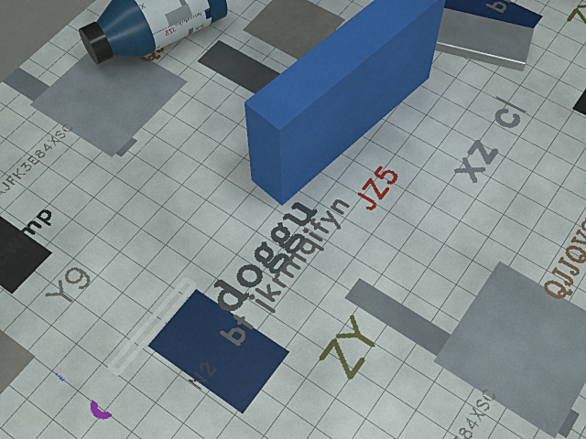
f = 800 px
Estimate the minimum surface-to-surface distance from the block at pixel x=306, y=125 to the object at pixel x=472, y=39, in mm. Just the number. 22
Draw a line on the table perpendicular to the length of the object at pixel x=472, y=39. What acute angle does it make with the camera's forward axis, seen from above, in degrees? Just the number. 18
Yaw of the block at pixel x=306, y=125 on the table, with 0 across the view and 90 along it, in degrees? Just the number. 46
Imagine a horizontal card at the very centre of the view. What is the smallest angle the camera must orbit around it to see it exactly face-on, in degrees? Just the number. 30
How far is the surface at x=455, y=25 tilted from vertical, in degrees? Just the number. 90
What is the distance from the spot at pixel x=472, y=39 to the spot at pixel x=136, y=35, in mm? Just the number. 262
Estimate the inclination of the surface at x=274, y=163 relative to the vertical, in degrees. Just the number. 0
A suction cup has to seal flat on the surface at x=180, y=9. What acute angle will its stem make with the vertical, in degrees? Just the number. 54
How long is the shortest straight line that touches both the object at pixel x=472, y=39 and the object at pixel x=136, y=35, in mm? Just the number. 162
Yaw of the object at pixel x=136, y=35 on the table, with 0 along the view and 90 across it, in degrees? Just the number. 57
